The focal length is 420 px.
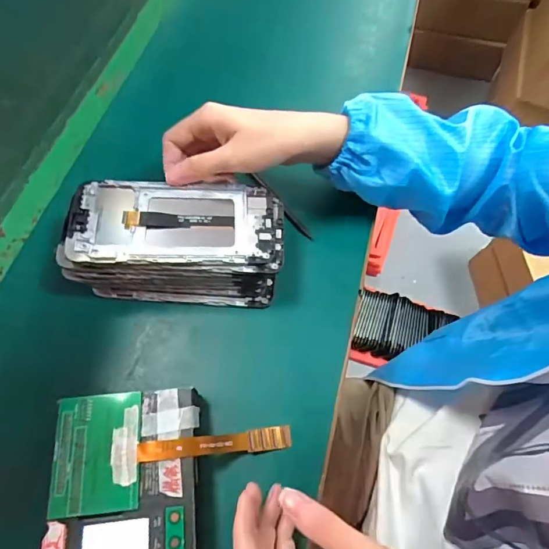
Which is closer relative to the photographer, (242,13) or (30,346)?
(30,346)

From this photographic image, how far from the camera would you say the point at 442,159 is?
353mm

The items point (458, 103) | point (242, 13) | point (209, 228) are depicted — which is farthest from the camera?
point (458, 103)

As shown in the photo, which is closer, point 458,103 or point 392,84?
point 392,84

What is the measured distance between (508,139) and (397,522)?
1.211 ft

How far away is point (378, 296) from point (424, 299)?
21.4cm

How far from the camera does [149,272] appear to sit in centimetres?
32.9

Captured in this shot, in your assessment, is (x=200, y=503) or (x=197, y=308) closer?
(x=200, y=503)

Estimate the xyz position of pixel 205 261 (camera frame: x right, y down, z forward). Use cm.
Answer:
(-5.3, -1.0, 32.3)

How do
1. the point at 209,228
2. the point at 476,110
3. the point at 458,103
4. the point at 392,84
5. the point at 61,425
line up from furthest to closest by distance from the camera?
the point at 458,103
the point at 392,84
the point at 476,110
the point at 209,228
the point at 61,425

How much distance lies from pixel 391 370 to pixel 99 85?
0.49m

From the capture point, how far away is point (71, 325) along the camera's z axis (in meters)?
0.35

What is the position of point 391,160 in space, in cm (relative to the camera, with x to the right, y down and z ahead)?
(9.5, -9.2, 33.7)

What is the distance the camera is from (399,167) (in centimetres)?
34.0

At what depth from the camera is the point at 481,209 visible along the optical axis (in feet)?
1.28

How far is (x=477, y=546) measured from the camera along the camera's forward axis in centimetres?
32.9

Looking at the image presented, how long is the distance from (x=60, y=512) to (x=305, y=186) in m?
0.34

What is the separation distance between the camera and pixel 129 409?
11.67 inches

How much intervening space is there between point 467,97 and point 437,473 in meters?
1.58

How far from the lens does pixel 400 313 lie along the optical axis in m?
1.09

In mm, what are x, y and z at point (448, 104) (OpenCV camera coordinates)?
(660, -644, 1578)

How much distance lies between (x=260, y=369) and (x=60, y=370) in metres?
0.17

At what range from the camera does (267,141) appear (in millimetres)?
323
